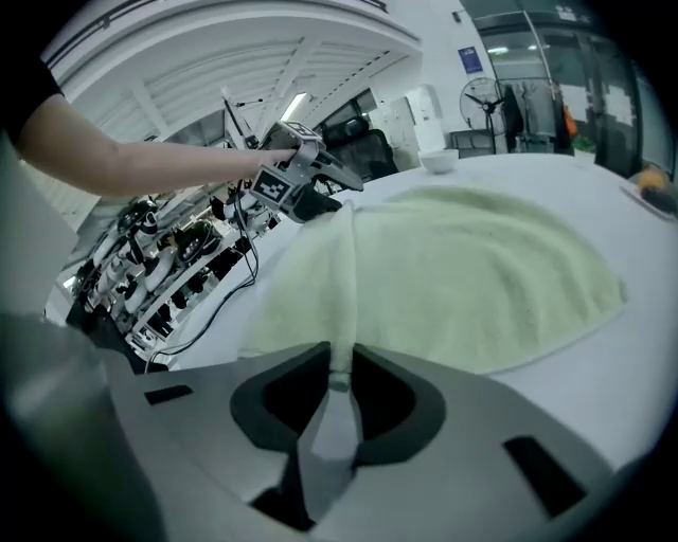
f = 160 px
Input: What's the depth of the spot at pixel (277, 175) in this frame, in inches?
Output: Approx. 7.1 in.
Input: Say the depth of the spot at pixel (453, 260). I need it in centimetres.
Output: Approx. 13.0 cm.
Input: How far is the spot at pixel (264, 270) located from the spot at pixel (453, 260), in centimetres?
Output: Approx. 30.4 cm.
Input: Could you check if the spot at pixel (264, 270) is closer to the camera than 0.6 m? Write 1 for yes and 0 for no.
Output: 1
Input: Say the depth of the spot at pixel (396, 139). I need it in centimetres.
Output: Approx. 246.9 cm.
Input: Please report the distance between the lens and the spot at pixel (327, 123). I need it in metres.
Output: Approx. 3.968 m.
